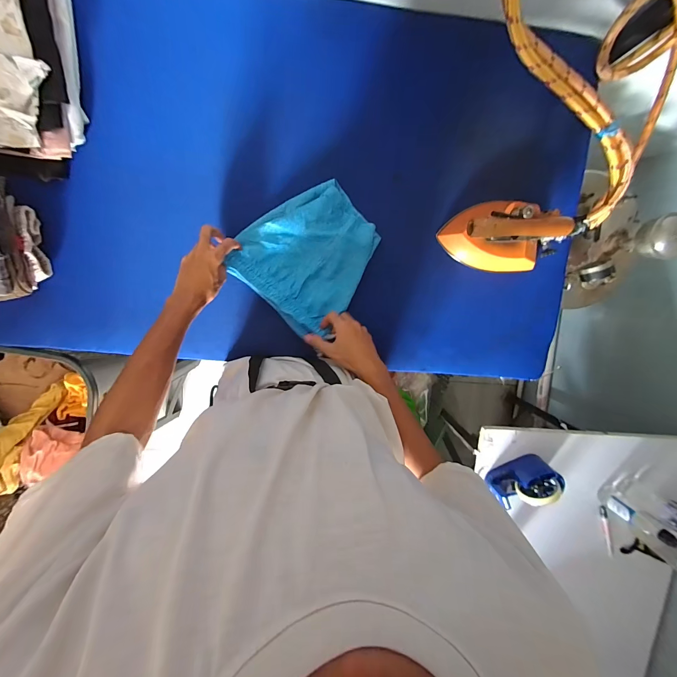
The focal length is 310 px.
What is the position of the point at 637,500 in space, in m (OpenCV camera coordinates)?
(0.735, 0.398, 0.761)

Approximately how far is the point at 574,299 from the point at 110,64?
1.169 metres

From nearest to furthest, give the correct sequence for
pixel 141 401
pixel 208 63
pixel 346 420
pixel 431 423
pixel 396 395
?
pixel 346 420 < pixel 141 401 < pixel 396 395 < pixel 208 63 < pixel 431 423

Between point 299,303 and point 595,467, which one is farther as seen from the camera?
point 595,467

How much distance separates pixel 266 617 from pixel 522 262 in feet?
2.202

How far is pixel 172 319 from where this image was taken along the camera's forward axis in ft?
1.558

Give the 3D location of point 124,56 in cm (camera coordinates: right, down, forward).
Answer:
(-36.7, -48.5, 53.1)

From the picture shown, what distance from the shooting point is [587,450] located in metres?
0.787

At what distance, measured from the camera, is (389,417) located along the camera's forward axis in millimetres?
454

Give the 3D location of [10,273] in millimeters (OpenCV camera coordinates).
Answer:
(-570, -113, 538)

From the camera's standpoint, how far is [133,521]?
0.221 meters

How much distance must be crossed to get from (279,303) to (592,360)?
3.958 ft

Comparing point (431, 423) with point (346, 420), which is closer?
point (346, 420)

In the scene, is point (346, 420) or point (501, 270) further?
point (501, 270)

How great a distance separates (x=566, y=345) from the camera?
1254 mm

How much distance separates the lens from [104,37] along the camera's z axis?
0.527m

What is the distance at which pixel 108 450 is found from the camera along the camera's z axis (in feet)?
1.013

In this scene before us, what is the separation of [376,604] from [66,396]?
877mm

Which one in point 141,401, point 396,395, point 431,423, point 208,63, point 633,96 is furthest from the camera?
point 431,423

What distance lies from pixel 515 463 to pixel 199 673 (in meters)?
0.815

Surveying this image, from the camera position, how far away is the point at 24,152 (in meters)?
0.523

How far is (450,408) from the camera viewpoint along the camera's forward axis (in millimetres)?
1536

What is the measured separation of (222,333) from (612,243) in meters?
0.997
